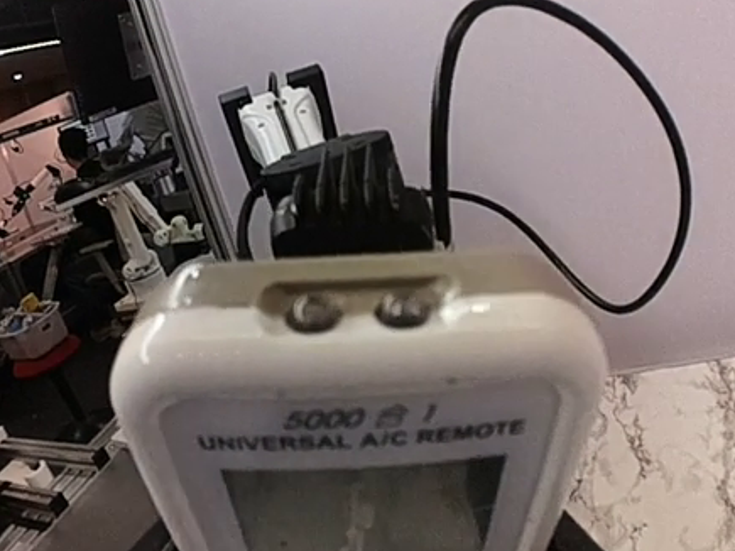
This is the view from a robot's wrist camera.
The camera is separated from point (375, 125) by 70.5cm.
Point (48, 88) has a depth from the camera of 396.9cm.
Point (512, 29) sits 61.0cm from the camera.
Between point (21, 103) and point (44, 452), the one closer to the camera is point (44, 452).
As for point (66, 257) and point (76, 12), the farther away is point (66, 257).
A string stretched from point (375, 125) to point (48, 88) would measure 432.8cm.
